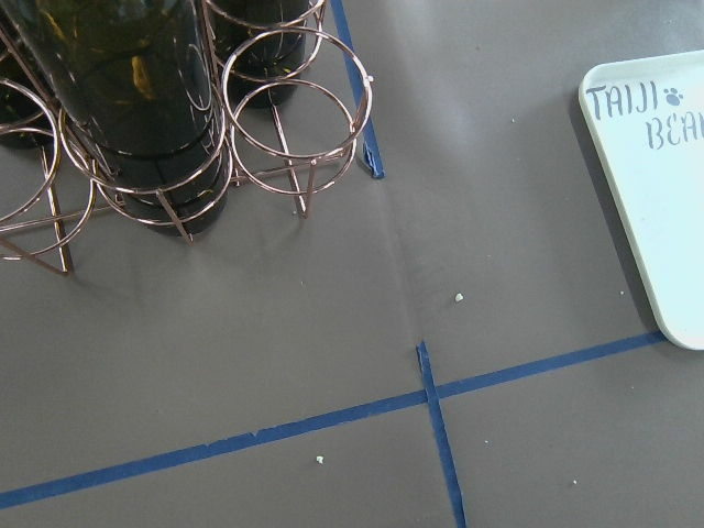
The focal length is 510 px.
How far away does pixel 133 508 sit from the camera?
0.339 metres

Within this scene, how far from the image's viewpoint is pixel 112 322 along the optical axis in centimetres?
36.2

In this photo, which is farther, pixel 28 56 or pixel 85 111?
pixel 28 56

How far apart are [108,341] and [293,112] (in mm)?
226

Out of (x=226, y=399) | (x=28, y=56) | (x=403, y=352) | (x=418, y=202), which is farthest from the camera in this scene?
(x=418, y=202)

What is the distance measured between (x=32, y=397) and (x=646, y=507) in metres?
0.461

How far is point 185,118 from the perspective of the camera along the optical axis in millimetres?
255

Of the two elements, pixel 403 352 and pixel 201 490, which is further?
pixel 403 352

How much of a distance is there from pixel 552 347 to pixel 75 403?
1.175 ft

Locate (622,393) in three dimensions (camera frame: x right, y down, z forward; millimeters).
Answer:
(220, 103, 417)

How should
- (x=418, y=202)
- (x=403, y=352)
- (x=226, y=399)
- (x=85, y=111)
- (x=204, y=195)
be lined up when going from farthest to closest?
(x=418, y=202) > (x=403, y=352) > (x=226, y=399) > (x=204, y=195) > (x=85, y=111)

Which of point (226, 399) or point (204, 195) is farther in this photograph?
point (226, 399)

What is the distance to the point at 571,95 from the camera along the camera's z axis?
47.3 cm

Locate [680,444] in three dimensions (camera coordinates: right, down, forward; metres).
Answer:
(0.268, 0.145, 0.416)

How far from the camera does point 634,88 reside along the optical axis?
485 millimetres

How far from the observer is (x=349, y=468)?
368mm

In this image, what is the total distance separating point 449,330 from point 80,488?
0.281 meters

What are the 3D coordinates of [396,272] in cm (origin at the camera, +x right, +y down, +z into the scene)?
(3.5, 0.4, 40.6)

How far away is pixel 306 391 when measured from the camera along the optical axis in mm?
375

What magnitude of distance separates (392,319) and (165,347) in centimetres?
16.8

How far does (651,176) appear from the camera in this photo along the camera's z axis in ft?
1.532

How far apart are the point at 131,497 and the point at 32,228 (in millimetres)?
201

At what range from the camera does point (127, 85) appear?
0.217 m
